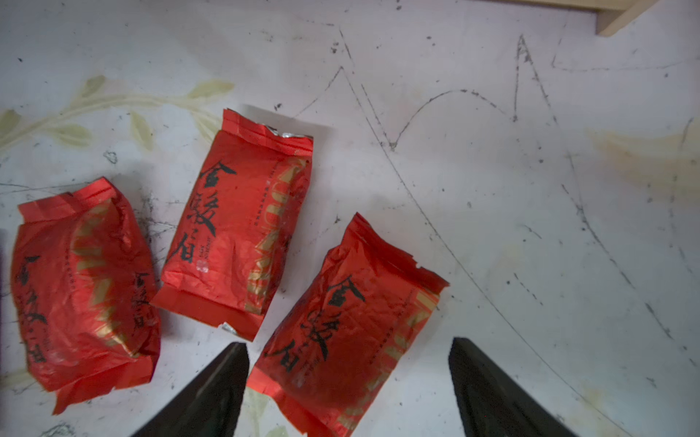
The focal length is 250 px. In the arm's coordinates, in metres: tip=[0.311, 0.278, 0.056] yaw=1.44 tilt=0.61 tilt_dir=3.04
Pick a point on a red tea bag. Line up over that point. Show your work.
Red tea bag: pixel (336, 346)
Where the gripper would land: (348, 342)
Offset right in the image ≈ -0.005 m
Offset up in the image ≈ -0.002 m
Image right, in the arm's axes = (cos(yaw), sin(yaw)) = (cos(1.44), sin(1.44)) = (0.130, 0.991)
Image up, in the arm's axes = (-sin(yaw), cos(yaw)) = (-0.991, 0.130)
Move = offset right × image right + offset up × image up = -0.005 × (0.130, 0.991) + (-0.002) × (-0.991, 0.130) = (0.001, -0.005) m
New position = tip + move = (0.311, 0.278) + (0.001, -0.005) = (0.312, 0.273) m
Distance to move = √(0.001² + (-0.005)²) = 0.005 m
Lined up before the move (within 0.02 m)? 0.005 < 0.02, so yes
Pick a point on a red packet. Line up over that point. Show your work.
Red packet: pixel (227, 254)
Where the gripper would land: (348, 342)
Offset right in the image ≈ -0.056 m
Offset up in the image ≈ 0.036 m
Image right, in the arm's axes = (cos(yaw), sin(yaw)) = (cos(1.44), sin(1.44)) = (0.130, 0.991)
Image up, in the arm's axes = (-sin(yaw), cos(yaw)) = (-0.991, 0.130)
Move = offset right × image right + offset up × image up = -0.056 × (0.130, 0.991) + 0.036 × (-0.991, 0.130) = (-0.043, -0.051) m
New position = tip + move = (0.311, 0.278) + (-0.043, -0.051) = (0.268, 0.227) m
Distance to move = √((-0.043)² + (-0.051)²) = 0.067 m
Lined up before the move (within 0.02 m)? 0.067 ≥ 0.02, so no
